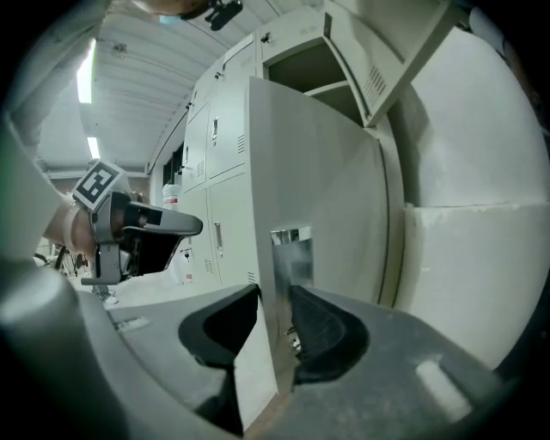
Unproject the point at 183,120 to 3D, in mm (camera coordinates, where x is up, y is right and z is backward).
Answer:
(1878, -1696, -1744)

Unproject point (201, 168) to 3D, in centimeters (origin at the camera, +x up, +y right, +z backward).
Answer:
(24.0, -33.2, -51.9)

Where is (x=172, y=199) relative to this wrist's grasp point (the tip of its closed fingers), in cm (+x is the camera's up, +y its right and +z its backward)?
(34.6, -135.4, -134.3)

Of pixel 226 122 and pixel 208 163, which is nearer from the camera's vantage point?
pixel 226 122

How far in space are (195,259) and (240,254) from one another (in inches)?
15.17

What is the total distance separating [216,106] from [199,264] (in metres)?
0.78

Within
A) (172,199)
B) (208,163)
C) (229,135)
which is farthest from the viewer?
(172,199)

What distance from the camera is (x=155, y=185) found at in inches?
117.64

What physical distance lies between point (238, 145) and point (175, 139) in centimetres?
319.7

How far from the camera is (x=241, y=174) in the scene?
0.39 m

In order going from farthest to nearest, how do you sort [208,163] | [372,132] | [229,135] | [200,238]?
[200,238], [208,163], [229,135], [372,132]

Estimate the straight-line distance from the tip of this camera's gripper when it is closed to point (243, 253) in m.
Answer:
0.33

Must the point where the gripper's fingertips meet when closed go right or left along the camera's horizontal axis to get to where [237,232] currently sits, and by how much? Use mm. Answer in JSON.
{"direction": "left", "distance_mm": 116}

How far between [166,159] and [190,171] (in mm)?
3854

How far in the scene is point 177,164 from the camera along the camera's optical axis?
105.59 inches

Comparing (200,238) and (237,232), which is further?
(200,238)

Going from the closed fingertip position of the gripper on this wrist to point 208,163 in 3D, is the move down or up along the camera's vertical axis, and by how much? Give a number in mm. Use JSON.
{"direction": "up", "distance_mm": 298}

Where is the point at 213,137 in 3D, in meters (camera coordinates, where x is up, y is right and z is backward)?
(0.352, -0.257, -0.459)

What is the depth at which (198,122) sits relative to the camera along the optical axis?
0.54 m

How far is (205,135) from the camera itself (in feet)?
1.61

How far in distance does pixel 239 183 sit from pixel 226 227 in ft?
0.53

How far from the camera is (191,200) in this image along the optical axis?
0.59m

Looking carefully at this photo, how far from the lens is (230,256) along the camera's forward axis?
1.477ft

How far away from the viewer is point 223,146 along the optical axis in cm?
42.7

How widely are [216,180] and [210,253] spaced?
308 millimetres

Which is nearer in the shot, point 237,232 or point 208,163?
point 237,232

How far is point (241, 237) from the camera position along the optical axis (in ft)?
1.35
